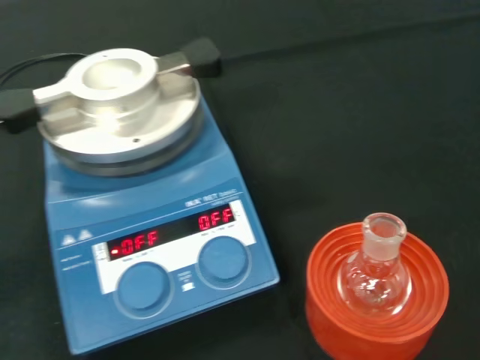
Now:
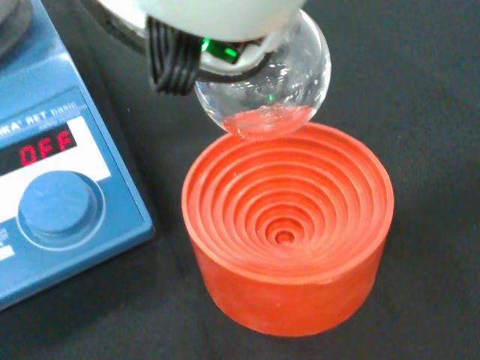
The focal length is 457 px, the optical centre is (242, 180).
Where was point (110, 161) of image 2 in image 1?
[256, 232]
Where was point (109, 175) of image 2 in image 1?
[255, 242]
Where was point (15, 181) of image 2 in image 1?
[196, 240]
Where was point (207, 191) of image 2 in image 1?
[322, 264]
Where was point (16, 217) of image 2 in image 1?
[195, 264]
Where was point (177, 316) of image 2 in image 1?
[290, 345]
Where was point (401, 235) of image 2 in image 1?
[451, 313]
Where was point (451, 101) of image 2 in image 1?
out of view
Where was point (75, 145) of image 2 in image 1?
[234, 219]
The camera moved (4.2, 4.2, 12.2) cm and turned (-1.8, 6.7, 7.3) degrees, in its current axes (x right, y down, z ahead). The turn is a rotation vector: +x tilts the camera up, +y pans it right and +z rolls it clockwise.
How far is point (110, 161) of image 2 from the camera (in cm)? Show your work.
In image 1: (256, 232)
Lens distortion: small
With the camera's turn undone = (256, 232) rotated by (1.8, -6.7, -7.3) degrees = (208, 219)
Shift in x = 208 - 110 = 98 px
Pixels from centre = 208 - 242 = -34 px
Depth = (focal length * move right - pixels from centre * move ahead) / shift = (457 * 4.2 - (-34) * 12.2) / 98 = (1919.4 - (-414.8)) / 98 = 2334.2 / 98 = 23.8 cm
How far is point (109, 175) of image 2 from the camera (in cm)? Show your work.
In image 1: (255, 242)
Lens distortion: small
With the camera's turn undone = (255, 242) rotated by (1.8, -6.7, -7.3) degrees = (209, 229)
Shift in x = 209 - 109 = 100 px
Pixels from centre = 209 - 242 = -33 px
Depth = (focal length * move right - pixels from centre * move ahead) / shift = (457 * 4.2 - (-33) * 12.2) / 100 = (1919.4 - (-402.6)) / 100 = 2322 / 100 = 23.2 cm
